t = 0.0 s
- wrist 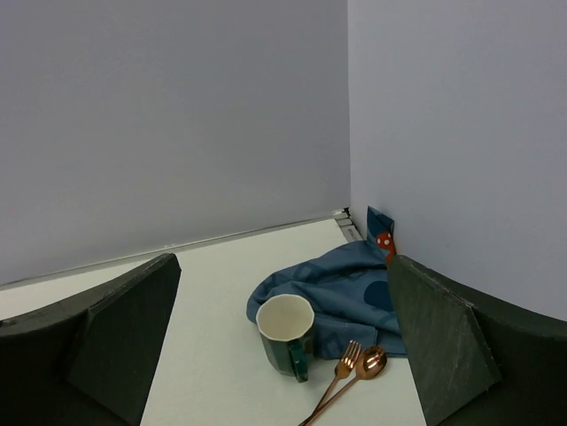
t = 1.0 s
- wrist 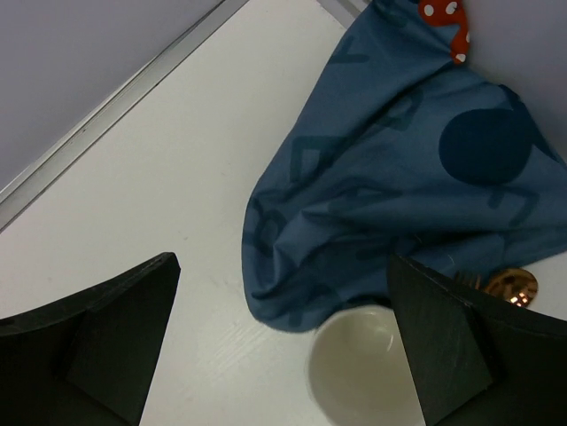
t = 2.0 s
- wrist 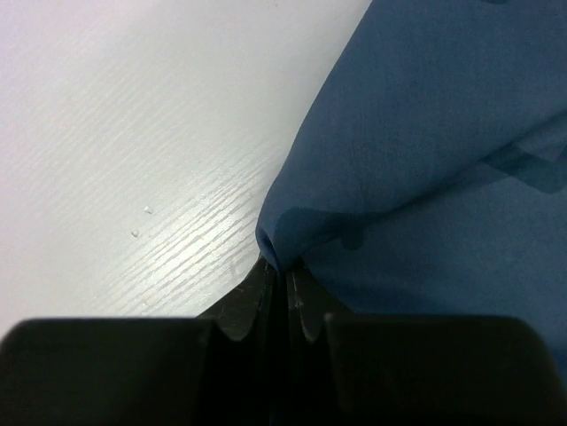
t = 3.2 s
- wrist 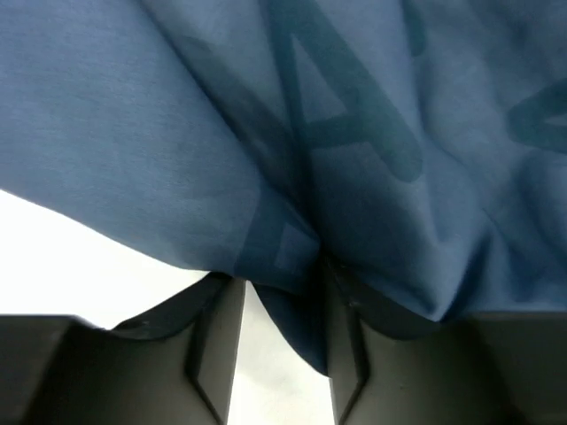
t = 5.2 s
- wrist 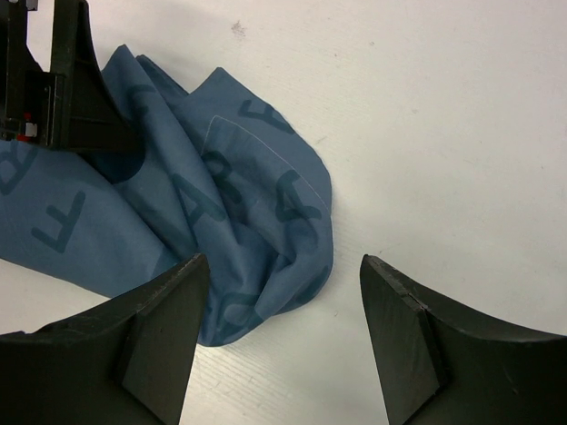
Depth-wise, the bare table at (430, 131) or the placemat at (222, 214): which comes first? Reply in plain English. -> The closer one is the placemat.
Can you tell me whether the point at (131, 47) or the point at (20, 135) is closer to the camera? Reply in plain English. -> I'd say the point at (20, 135).
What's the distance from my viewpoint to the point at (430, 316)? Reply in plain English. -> Somewhere near 8.1cm.
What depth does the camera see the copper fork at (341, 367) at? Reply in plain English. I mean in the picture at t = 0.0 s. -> The copper fork at (341, 367) sits about 53.3cm away.
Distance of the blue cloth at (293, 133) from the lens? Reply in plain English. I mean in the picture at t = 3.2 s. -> 12.2cm or so.
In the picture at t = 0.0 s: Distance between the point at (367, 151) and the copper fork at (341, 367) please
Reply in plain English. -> Approximately 42.0cm.
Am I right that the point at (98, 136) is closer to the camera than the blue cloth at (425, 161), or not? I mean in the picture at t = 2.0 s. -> No
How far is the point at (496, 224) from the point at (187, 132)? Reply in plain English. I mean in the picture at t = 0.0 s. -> About 57.5cm.
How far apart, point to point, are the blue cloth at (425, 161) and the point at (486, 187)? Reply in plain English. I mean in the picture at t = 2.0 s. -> The distance is about 3.0cm.
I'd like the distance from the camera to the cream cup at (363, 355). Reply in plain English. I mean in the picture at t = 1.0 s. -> 22.5cm, roughly.
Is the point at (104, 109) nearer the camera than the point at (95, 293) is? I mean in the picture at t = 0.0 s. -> No
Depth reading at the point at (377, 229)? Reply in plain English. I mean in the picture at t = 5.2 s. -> 32.2cm, roughly.
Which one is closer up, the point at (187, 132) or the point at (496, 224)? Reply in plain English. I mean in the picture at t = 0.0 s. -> The point at (496, 224) is closer to the camera.
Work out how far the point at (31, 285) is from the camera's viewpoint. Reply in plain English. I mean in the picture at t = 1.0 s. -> That's 40.7cm.
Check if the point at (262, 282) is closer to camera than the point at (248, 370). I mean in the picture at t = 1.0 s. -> Yes
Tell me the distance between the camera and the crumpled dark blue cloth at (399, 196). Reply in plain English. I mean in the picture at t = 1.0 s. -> It's about 28.5cm away.
